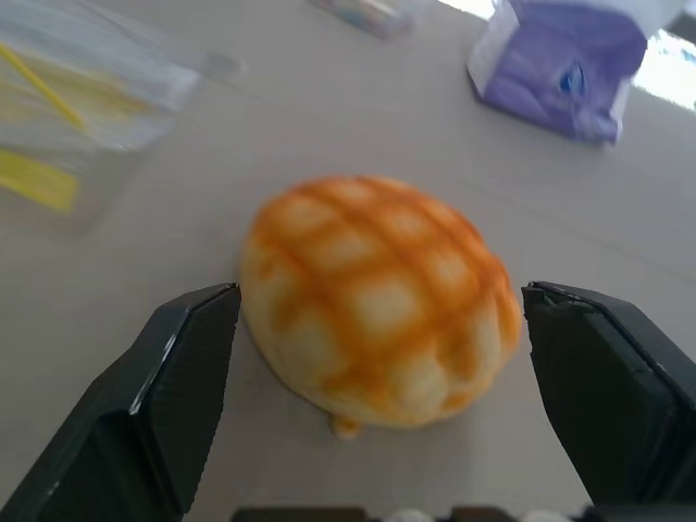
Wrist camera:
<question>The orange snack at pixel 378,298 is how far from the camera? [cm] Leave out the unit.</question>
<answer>11</answer>
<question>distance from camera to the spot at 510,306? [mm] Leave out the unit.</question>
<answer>128</answer>
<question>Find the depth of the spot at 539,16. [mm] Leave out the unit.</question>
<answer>298</answer>
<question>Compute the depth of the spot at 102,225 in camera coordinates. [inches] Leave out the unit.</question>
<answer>6</answer>
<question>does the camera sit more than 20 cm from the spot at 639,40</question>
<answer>yes</answer>
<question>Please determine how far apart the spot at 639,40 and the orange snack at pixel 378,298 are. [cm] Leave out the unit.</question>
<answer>35</answer>
